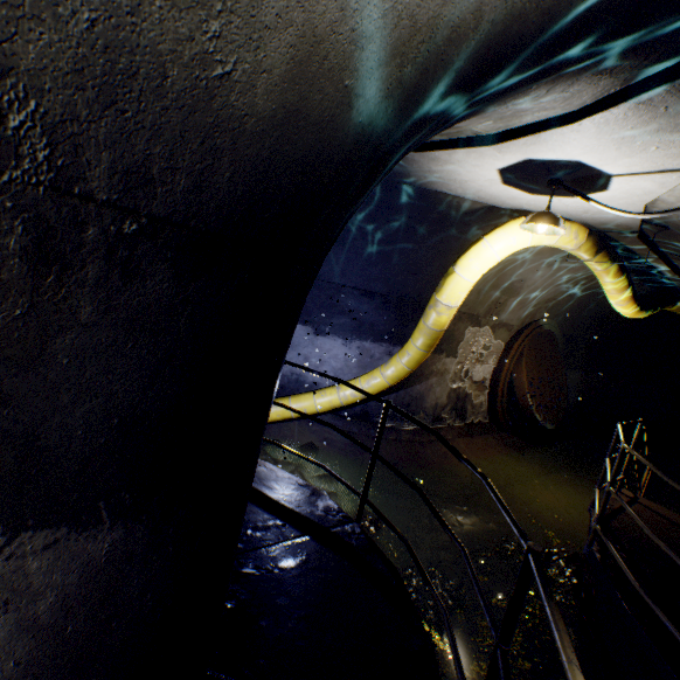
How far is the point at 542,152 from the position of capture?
332 centimetres

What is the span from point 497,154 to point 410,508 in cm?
509

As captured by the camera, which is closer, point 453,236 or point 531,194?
point 531,194

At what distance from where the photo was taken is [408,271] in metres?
6.74

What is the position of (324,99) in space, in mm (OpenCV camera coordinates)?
(-44, -693, 1085)

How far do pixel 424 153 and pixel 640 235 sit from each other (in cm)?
354

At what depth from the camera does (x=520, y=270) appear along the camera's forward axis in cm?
720

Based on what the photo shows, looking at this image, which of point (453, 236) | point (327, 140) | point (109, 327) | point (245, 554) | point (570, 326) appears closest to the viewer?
point (109, 327)

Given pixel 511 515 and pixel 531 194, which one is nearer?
pixel 511 515

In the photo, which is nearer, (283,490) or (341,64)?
(341,64)

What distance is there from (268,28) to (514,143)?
10.3 ft

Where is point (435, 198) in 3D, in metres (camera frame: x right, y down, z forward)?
(1.41, -2.08, 5.47)

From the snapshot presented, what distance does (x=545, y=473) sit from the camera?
8603mm

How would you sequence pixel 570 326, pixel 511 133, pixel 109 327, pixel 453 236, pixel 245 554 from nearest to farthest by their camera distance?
pixel 109 327 → pixel 245 554 → pixel 511 133 → pixel 453 236 → pixel 570 326

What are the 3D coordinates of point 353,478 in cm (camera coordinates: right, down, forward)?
(23, 232, 625)

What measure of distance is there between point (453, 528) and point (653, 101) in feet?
18.1

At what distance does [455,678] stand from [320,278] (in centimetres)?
581

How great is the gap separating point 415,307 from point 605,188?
12.0ft

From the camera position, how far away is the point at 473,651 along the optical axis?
365cm

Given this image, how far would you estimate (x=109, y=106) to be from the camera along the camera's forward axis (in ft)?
2.60

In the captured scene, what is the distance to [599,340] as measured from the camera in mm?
11752

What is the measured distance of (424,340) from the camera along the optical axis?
5970 millimetres

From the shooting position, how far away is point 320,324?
730 cm
